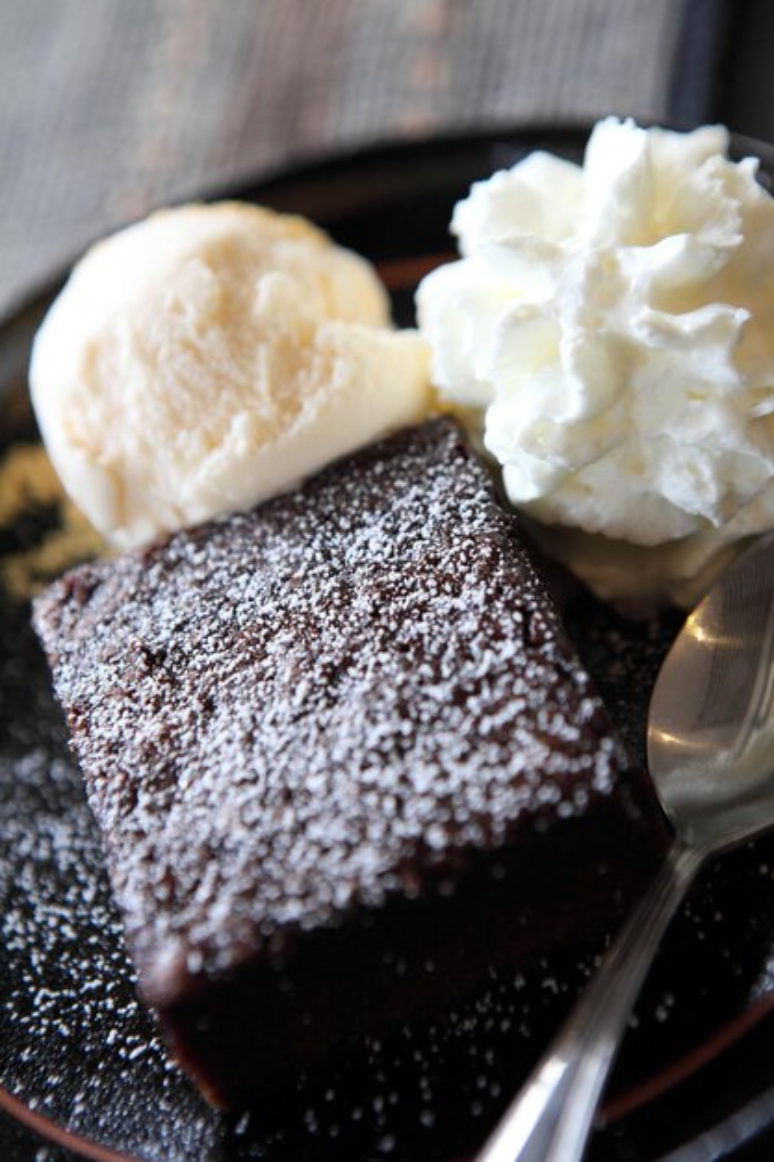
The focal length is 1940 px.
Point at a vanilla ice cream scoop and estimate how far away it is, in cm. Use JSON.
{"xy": [216, 366], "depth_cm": 27.3}
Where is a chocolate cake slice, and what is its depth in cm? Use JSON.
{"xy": [342, 760], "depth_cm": 22.8}
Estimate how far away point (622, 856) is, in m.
0.226
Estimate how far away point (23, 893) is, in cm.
27.0
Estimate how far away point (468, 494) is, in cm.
25.5
